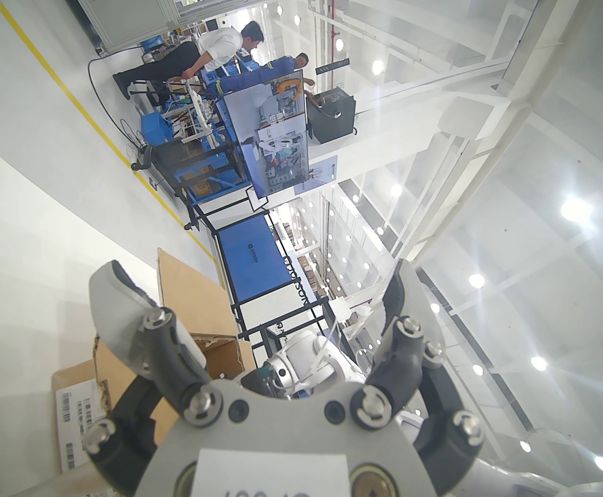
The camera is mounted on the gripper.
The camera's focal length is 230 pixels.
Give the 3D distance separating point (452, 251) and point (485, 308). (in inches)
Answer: roughly 86.6 in
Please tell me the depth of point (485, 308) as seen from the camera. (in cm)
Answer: roughly 718.1 cm
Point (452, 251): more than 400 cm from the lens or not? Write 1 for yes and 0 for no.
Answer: 1
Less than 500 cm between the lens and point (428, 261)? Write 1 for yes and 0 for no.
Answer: 0
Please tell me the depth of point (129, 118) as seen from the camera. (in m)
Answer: roughly 2.430 m
